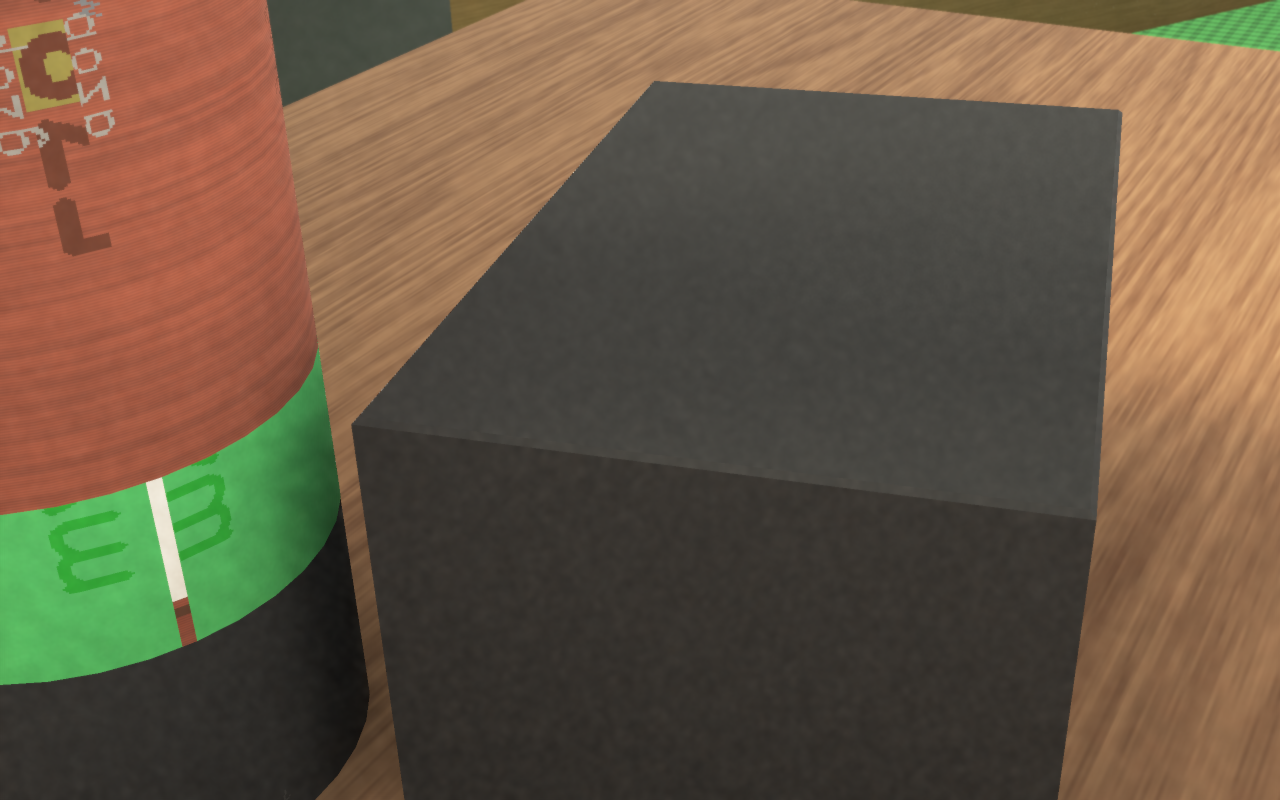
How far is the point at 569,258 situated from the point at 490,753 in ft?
0.246

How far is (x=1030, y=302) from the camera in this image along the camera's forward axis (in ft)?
0.720

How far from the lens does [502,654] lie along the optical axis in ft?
0.685

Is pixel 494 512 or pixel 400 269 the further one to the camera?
pixel 400 269

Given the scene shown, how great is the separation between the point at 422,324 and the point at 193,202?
0.195 meters

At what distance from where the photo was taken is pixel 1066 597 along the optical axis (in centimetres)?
17.9

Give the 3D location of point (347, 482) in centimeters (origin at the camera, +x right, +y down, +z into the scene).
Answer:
(-6.1, 1.7, 32.2)

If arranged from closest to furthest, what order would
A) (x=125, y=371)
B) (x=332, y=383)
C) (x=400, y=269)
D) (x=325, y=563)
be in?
(x=125, y=371) → (x=325, y=563) → (x=332, y=383) → (x=400, y=269)

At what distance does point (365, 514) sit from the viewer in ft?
0.668

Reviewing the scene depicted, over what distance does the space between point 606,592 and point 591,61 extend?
40.0 cm

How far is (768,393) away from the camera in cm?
19.9

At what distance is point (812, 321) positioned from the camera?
0.216m

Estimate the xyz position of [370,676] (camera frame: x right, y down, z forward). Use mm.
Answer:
(-47, 48, 267)

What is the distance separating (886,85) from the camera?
1.756 ft

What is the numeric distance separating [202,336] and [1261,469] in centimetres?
21.9

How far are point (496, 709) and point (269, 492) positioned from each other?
0.143ft

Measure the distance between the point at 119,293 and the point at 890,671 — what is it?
0.105 metres

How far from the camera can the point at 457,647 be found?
21.1 cm

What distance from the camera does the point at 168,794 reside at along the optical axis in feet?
0.724

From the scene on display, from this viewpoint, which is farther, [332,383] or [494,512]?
[332,383]

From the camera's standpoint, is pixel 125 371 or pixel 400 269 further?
pixel 400 269

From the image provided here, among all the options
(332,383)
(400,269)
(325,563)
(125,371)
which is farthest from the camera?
(400,269)

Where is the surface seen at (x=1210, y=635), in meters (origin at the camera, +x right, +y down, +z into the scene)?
(0.100, 0.041, 0.270)
